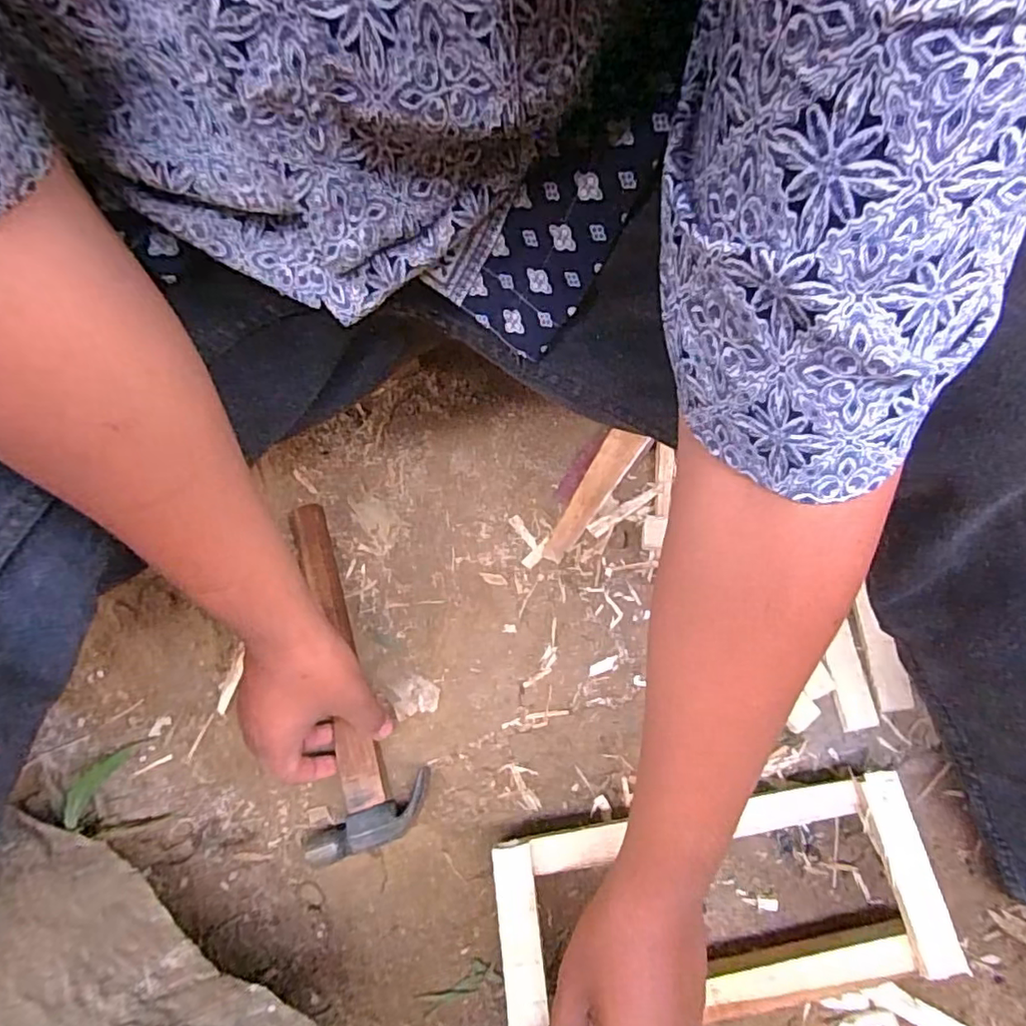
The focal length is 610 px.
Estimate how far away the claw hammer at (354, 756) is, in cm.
48.8
